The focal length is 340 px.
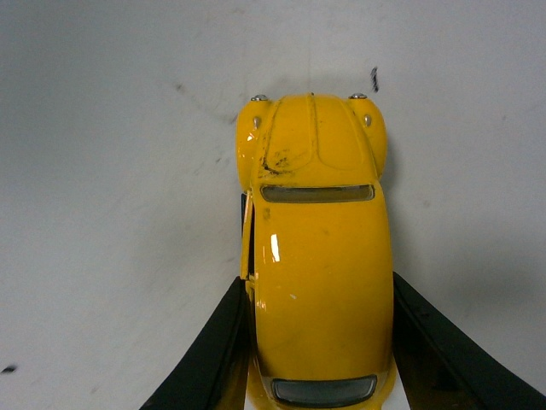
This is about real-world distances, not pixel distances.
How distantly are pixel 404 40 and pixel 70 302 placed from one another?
0.504 feet

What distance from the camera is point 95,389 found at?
0.111 m

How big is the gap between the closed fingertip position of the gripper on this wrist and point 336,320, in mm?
24

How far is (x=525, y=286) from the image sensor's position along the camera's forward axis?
11.9cm

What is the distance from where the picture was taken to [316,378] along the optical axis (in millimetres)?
78

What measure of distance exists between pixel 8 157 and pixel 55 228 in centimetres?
3.2

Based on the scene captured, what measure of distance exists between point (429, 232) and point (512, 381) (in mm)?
64

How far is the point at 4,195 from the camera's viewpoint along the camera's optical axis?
0.118m

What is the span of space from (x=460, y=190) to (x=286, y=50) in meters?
0.082

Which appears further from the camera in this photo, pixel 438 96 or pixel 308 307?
pixel 438 96

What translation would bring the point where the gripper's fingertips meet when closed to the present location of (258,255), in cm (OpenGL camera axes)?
(-1.1, 1.1, 2.0)

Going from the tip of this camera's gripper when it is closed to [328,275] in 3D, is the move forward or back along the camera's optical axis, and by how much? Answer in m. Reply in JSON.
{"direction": "back", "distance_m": 0.022}

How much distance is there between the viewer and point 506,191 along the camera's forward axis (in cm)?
12.3

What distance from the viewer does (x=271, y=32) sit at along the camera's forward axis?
5.04 inches

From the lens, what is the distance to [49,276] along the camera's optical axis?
0.378 feet

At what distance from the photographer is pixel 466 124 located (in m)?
0.125

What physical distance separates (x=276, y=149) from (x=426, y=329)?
5.6cm

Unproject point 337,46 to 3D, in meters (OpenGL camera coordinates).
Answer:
(0.024, 0.062, -0.128)

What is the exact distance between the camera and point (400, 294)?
0.280 feet

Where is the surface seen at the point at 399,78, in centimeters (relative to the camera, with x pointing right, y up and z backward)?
(4.7, 4.9, -12.6)

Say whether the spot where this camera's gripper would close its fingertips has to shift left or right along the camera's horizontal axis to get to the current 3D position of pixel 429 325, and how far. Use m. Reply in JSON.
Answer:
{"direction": "right", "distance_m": 0.026}

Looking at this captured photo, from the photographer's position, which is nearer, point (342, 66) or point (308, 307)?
point (308, 307)

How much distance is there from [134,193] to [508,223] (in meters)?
0.134

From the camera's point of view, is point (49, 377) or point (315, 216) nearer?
point (315, 216)

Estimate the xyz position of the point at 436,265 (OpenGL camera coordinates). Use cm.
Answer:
(5.7, -2.0, -11.8)
